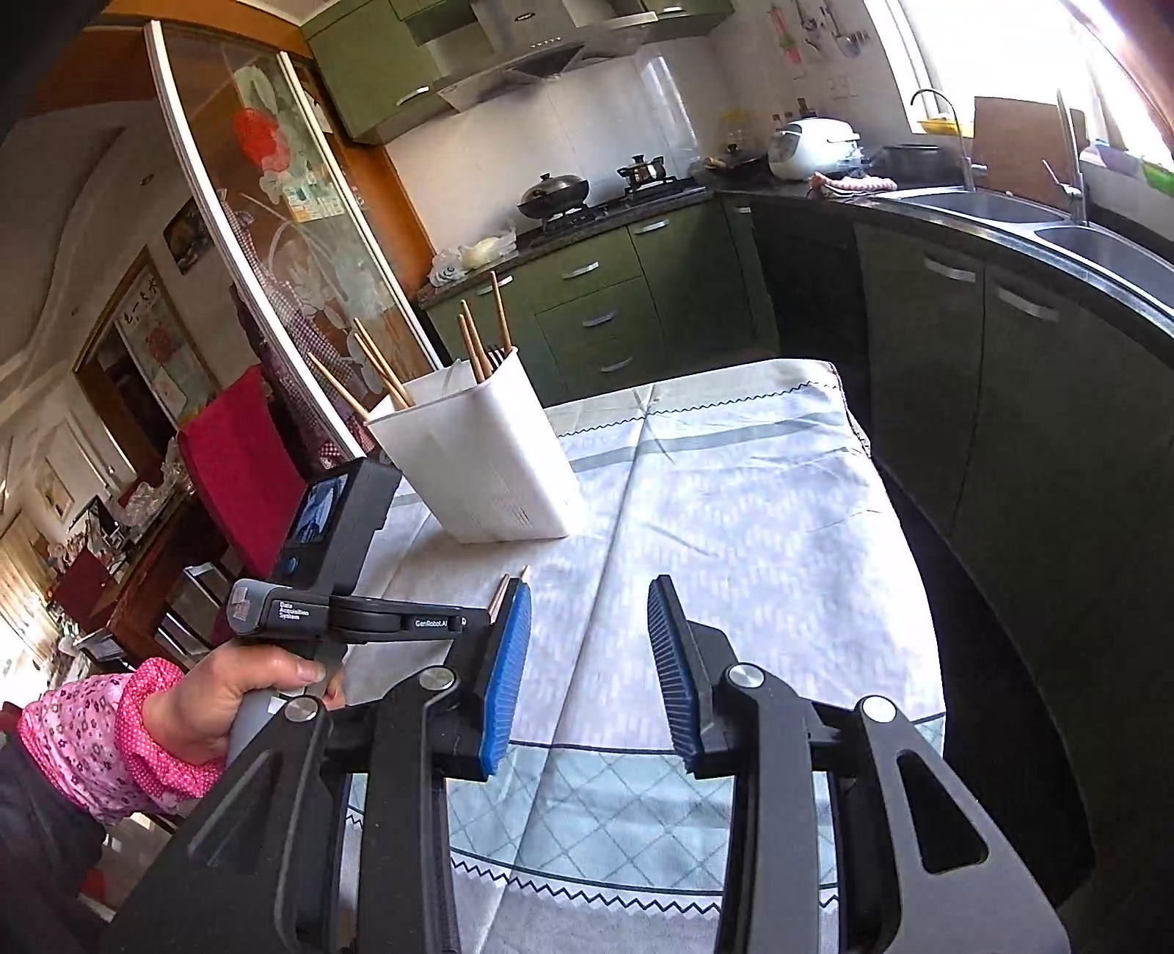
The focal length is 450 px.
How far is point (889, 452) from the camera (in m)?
1.019
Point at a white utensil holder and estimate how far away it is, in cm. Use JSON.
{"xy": [478, 452], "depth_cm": 33.8}
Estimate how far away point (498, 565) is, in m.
0.395
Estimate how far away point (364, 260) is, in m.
1.339
